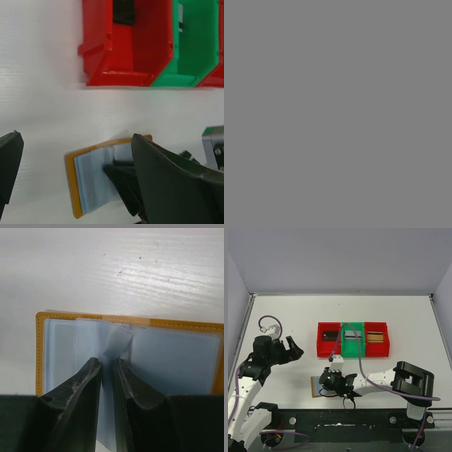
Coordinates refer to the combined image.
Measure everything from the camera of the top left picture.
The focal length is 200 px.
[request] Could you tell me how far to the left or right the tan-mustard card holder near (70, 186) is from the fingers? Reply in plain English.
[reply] The lateral move that lines the hand up with the tan-mustard card holder near (70, 186) is 0.5 inches to the left.
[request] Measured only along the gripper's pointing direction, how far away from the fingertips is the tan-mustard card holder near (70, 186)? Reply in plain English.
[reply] To be level with the tan-mustard card holder near (70, 186), the gripper must still advance 1.1 inches.
